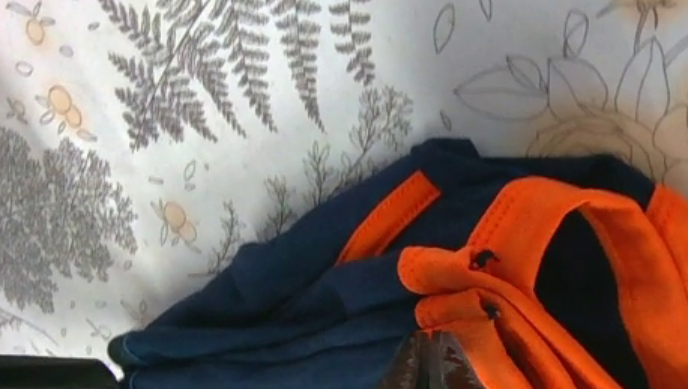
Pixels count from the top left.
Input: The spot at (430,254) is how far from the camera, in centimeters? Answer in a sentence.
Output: The estimated depth of the spot at (430,254) from the camera is 16.2 cm.
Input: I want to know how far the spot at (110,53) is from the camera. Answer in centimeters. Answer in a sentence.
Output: The distance from the camera to the spot at (110,53) is 23.9 cm.
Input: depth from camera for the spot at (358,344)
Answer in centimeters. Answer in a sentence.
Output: In this image, the depth of the spot at (358,344) is roughly 19.2 cm.
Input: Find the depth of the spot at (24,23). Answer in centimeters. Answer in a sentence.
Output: The range from the camera to the spot at (24,23) is 25.5 cm.
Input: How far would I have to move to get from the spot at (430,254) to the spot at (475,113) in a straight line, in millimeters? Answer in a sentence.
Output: The spot at (475,113) lies at a distance from the spot at (430,254) of about 43 mm.
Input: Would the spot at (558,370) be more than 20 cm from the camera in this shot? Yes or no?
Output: No
